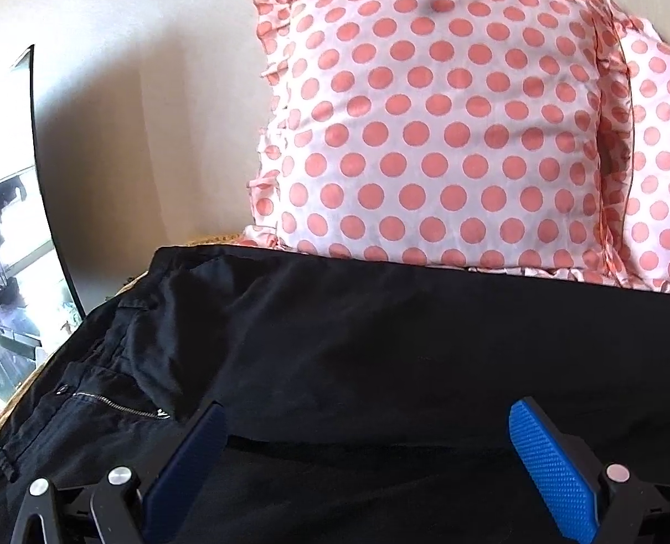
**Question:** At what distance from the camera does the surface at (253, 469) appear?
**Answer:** 158 millimeters

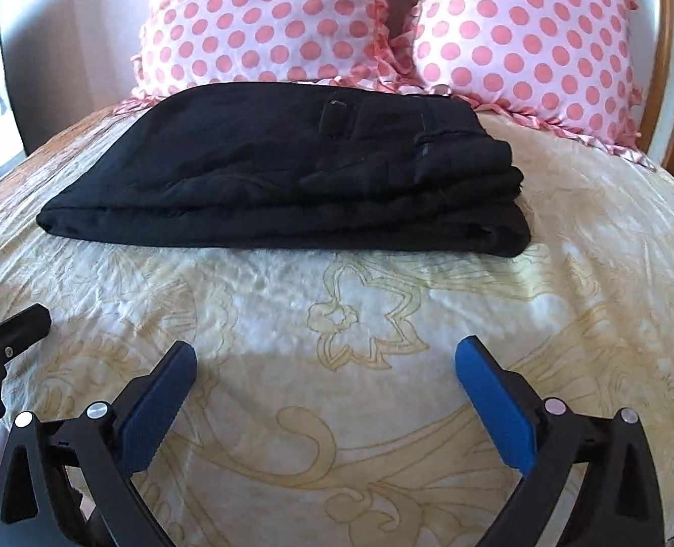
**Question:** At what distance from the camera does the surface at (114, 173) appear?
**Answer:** 179 millimeters

